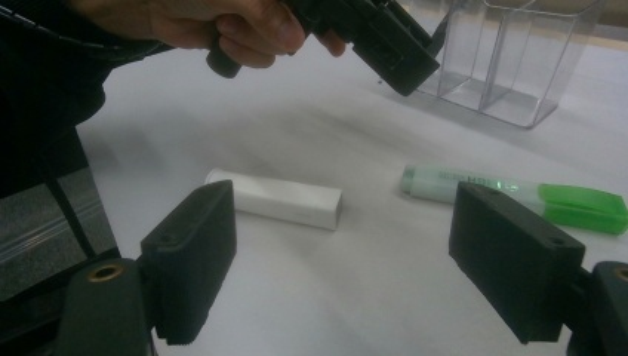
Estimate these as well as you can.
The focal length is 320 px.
Comparing how far the spot at <342, 300> and the spot at <156, 169> are from the camera, the nearer is the spot at <342, 300>.
For the spot at <255, 322> versus the spot at <591, 184>, the deeper object is the spot at <591, 184>.
In the depth comparison of the spot at <507, 113> and the spot at <279, 107>, the closer one is the spot at <507, 113>.
The spot at <458, 287> has a depth from the camera of 0.166 m.
